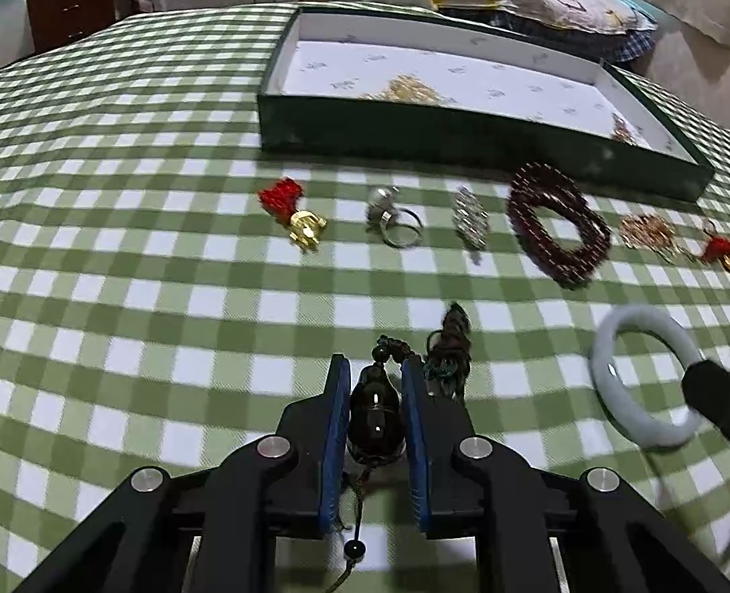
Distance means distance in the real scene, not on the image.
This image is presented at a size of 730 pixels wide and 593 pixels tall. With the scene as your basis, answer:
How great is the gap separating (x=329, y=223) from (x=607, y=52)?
1.42 meters

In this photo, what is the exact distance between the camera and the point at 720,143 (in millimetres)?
372

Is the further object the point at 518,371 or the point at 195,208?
the point at 195,208

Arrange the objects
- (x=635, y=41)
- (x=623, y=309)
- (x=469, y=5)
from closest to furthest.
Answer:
(x=623, y=309) < (x=469, y=5) < (x=635, y=41)

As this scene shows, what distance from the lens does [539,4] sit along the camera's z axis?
67.5 cm

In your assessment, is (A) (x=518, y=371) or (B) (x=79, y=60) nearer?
(A) (x=518, y=371)

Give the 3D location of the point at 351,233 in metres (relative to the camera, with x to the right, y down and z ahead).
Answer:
(-0.006, -0.028, 0.183)

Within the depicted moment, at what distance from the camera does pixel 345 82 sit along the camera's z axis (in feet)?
0.90

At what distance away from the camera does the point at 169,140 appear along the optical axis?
0.22 metres

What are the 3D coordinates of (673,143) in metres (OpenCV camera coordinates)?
(0.265, -0.127, 0.263)

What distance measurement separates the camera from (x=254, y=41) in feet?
1.07

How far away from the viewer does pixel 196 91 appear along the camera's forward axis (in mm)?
257

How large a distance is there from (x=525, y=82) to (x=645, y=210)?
17.9cm

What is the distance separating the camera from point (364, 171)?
0.696ft

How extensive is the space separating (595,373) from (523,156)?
0.446 ft

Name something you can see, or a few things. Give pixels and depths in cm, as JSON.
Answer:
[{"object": "dark glossy bead pendant", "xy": [372, 413], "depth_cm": 11.4}]

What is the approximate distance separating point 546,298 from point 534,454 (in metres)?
0.07

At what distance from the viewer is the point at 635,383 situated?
0.15 meters
